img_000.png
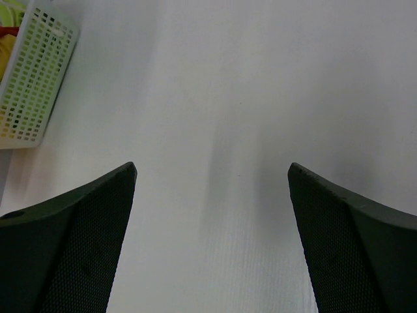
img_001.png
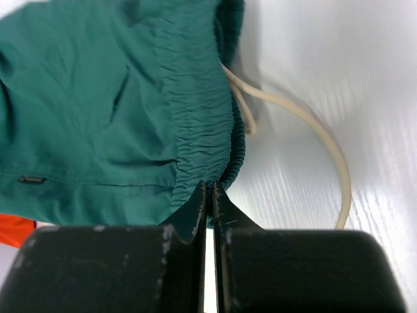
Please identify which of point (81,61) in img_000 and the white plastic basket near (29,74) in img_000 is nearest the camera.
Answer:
the white plastic basket near (29,74) in img_000
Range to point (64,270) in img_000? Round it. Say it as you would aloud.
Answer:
eight centimetres
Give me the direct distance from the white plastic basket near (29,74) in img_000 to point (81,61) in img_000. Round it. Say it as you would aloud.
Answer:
twelve centimetres
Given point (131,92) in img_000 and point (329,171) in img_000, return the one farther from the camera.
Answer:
point (131,92) in img_000
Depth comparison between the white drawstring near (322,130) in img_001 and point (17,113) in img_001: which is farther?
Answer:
point (17,113) in img_001
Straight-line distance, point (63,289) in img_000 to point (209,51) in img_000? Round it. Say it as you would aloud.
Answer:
thirty-one centimetres
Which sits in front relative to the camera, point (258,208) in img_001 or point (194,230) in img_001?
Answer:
point (194,230) in img_001
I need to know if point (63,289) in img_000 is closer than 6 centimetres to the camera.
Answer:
no
